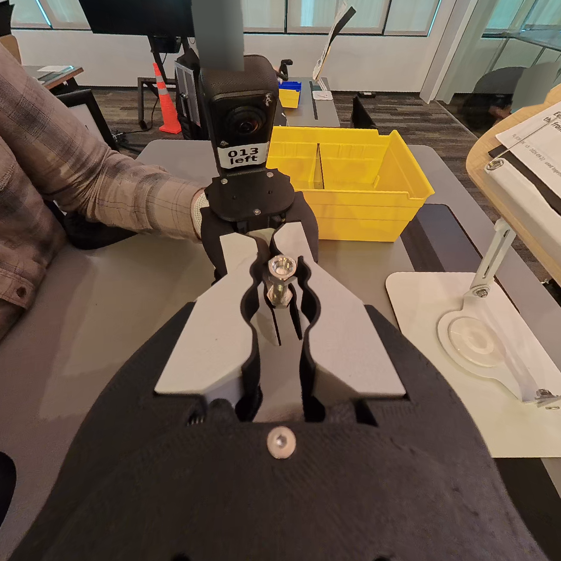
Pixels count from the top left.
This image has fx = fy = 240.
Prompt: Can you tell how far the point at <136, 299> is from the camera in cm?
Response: 33.1 cm

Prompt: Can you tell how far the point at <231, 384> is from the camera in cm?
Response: 6.7 cm

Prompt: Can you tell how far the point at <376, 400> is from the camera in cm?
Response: 6.2 cm

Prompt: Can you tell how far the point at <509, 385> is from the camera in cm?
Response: 26.0 cm

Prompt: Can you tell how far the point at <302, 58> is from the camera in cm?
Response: 389.4 cm

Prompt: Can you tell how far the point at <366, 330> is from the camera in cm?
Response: 8.2 cm

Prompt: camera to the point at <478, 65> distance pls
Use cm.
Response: 364.0 cm

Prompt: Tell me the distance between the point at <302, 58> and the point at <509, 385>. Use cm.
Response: 524.6 cm

